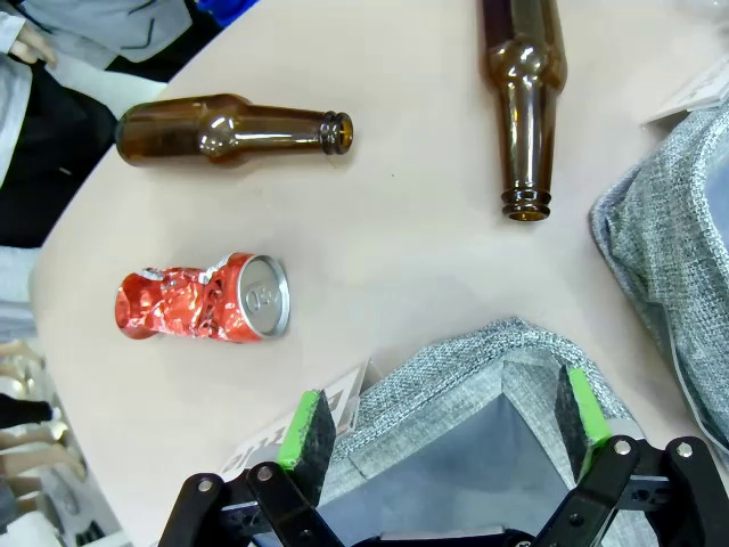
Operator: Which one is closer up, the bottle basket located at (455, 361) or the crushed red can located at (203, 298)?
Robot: the bottle basket
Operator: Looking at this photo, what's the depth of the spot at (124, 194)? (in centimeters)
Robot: 32.8 cm
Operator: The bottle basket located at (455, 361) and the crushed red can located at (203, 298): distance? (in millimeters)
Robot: 157 mm
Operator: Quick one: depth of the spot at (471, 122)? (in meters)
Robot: 0.244 m
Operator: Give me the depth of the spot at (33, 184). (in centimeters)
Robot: 38.8 cm
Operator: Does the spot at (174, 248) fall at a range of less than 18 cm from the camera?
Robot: no
